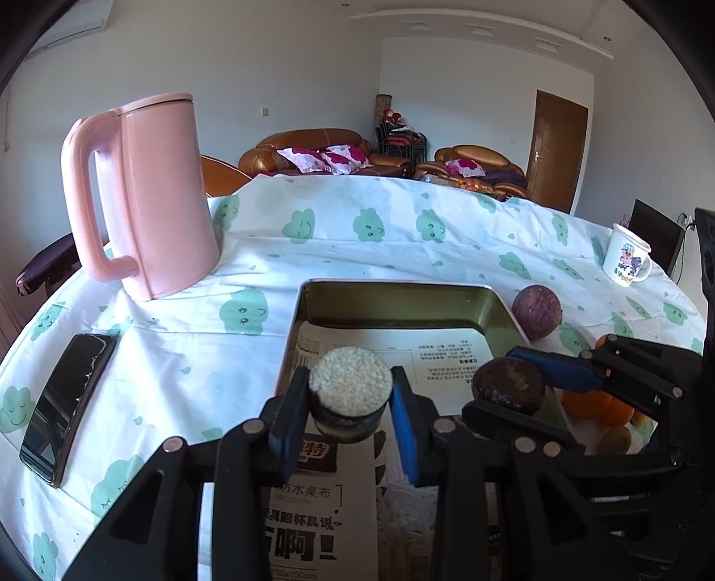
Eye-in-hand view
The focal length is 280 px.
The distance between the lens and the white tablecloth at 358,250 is 335 mm.
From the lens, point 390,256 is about 326 mm away.
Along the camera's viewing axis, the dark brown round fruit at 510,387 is 105 mm out.
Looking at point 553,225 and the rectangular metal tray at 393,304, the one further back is point 553,225.
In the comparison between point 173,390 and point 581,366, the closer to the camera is point 581,366.
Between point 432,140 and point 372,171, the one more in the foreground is point 372,171.
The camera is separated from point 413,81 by 3247 mm.
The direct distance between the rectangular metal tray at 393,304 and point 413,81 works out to 4863 mm.
